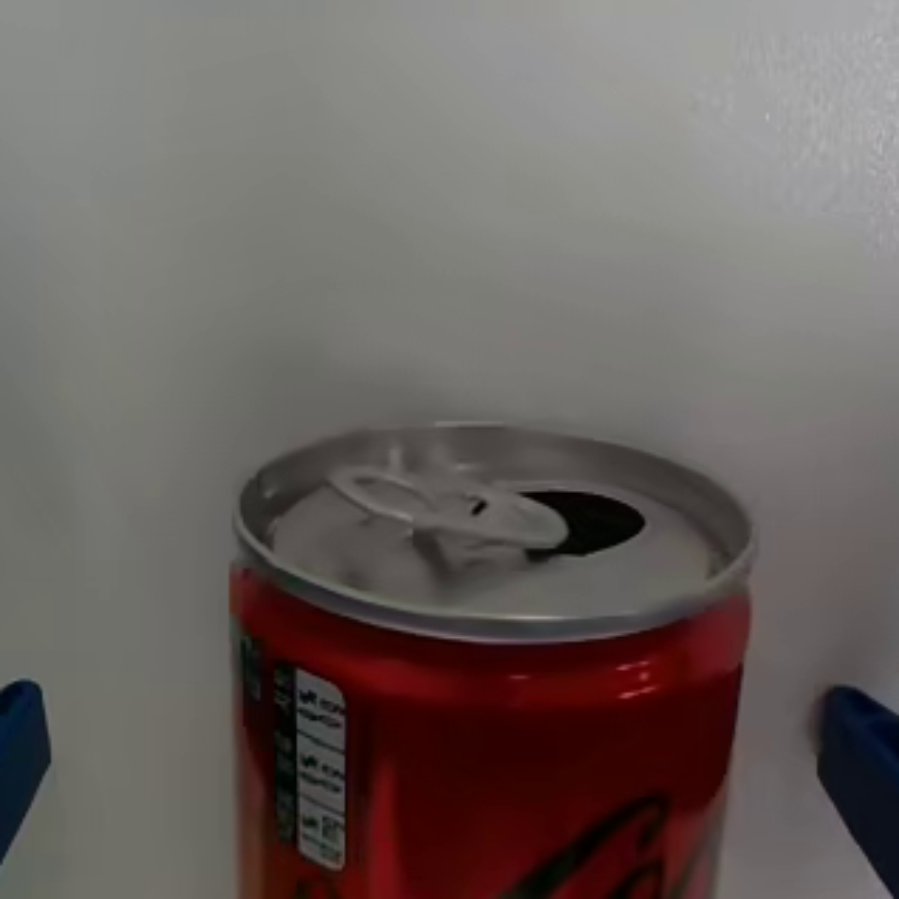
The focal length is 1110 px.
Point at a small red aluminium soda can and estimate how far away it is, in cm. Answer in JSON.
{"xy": [490, 835], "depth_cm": 9.3}
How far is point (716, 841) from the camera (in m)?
0.112
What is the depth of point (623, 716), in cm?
9.3
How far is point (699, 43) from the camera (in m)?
0.123
